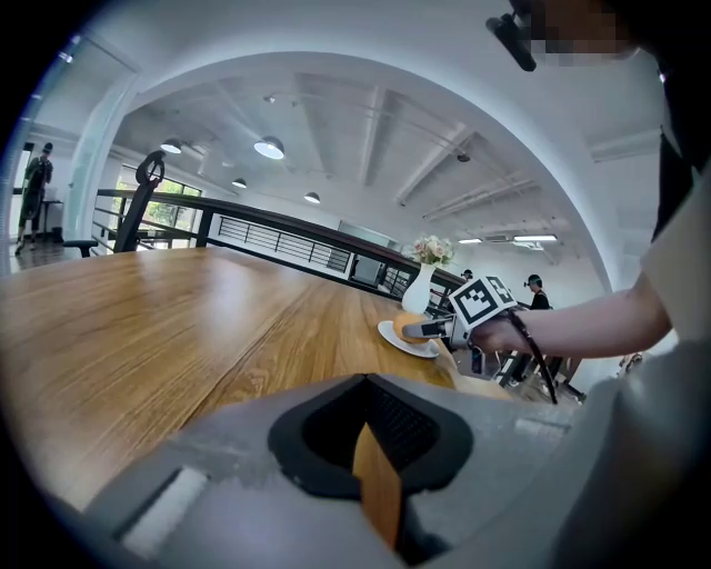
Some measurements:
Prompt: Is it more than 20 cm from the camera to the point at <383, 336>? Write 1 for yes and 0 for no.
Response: 1

